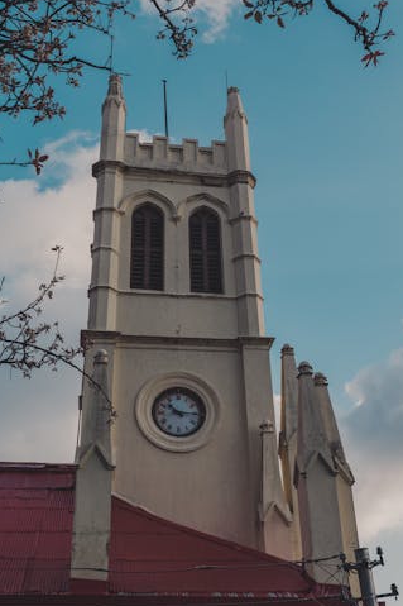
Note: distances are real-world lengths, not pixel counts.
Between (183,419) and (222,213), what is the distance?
22.9ft

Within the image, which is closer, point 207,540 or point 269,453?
point 207,540

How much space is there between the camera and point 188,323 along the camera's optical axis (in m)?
20.1

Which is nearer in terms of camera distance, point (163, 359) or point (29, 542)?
point (29, 542)

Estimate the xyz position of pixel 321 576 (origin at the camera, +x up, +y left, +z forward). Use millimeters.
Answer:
(-4271, -1888, 11843)

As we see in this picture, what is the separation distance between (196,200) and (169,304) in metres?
4.05

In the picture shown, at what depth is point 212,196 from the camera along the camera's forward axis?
2289cm

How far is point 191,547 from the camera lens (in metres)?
13.1

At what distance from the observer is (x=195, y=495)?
1758cm

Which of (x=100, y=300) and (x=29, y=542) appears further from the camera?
(x=100, y=300)

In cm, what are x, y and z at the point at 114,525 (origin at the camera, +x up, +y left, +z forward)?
(-394, 154, 1351)

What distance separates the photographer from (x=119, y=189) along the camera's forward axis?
2241 centimetres

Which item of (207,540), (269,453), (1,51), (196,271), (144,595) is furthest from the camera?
(196,271)

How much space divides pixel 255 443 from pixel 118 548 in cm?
606

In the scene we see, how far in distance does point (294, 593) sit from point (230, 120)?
17072 millimetres

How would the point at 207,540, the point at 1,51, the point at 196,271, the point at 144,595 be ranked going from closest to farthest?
the point at 1,51 → the point at 144,595 → the point at 207,540 → the point at 196,271

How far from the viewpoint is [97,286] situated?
2013 cm

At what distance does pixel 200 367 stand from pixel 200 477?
2.93 meters

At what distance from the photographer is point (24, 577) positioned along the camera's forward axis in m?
11.5

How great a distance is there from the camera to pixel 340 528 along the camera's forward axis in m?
12.3

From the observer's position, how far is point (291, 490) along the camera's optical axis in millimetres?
18501

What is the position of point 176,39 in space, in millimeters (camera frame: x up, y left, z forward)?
(2236, 217, 6194)

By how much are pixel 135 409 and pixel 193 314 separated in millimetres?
3231
